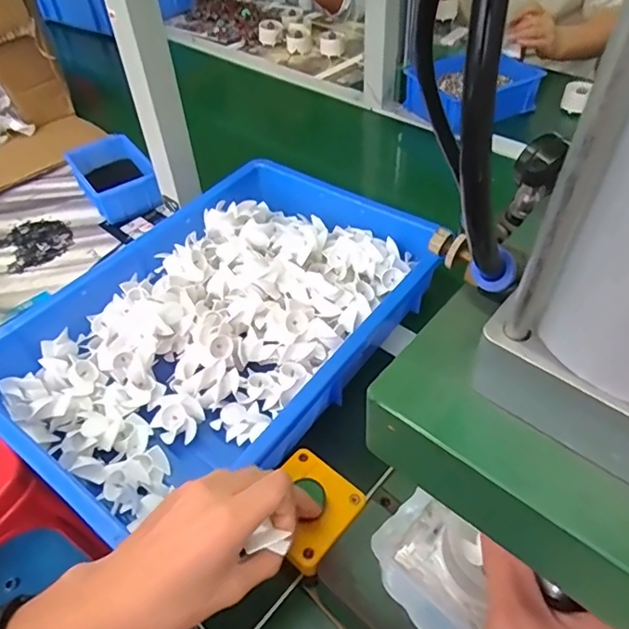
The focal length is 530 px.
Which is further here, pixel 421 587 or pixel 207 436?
pixel 207 436

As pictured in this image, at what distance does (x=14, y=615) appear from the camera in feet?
0.979

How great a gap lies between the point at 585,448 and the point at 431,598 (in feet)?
0.730

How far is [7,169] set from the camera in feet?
2.952

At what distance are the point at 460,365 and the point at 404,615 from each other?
23.2 centimetres

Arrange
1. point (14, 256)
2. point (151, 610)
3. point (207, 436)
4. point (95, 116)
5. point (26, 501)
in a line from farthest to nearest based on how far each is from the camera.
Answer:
point (95, 116) > point (26, 501) > point (14, 256) > point (207, 436) > point (151, 610)

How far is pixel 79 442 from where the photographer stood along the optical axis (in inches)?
18.12

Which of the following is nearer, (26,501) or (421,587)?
(421,587)

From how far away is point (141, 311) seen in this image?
0.521 meters

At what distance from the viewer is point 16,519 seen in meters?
0.813

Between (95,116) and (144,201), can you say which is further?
(95,116)

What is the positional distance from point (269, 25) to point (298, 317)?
0.917m

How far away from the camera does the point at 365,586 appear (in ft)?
1.137

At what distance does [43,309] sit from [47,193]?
0.363 m

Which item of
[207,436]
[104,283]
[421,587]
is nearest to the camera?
[421,587]

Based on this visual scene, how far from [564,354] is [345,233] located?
456 mm

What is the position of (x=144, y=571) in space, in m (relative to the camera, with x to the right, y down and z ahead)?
(-0.093, 0.140, 0.288)

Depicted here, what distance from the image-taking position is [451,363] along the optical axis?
19.0cm

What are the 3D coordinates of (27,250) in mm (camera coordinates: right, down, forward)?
(-381, -84, 701)

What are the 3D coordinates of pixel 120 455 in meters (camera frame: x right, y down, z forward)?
(-0.173, 0.126, 0.470)

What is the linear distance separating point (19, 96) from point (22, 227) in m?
0.300

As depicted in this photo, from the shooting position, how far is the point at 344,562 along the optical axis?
359mm

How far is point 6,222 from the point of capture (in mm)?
747
